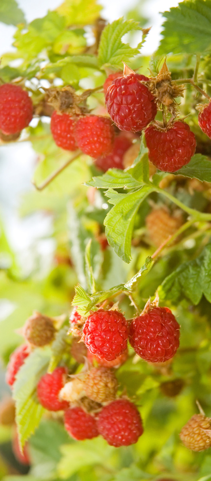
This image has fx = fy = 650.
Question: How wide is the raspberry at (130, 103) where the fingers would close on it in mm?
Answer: About 21 mm.

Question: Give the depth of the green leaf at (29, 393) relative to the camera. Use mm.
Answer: It's 300 mm away.

